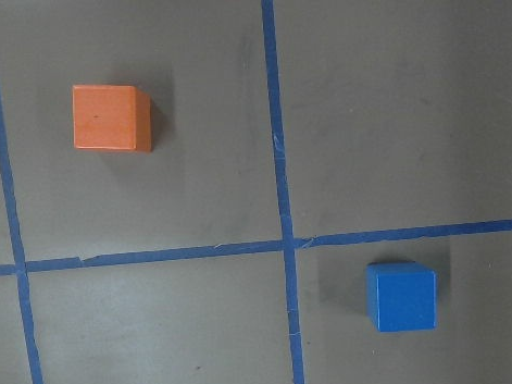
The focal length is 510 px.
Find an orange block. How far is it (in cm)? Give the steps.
Location: (110, 113)
Opposite edges: (73, 118), (150, 118)
Span in the image = 150 - 73 = 77 px
Physical span ~ 6.2 cm
Distance = focal length * physical span / span in the image = 510 * 6.2 / 77 = 41.1 cm
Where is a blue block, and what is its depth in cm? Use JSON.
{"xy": [400, 287], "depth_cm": 41.4}
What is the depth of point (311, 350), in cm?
47.5
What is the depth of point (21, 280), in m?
0.47
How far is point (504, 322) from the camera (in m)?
0.47
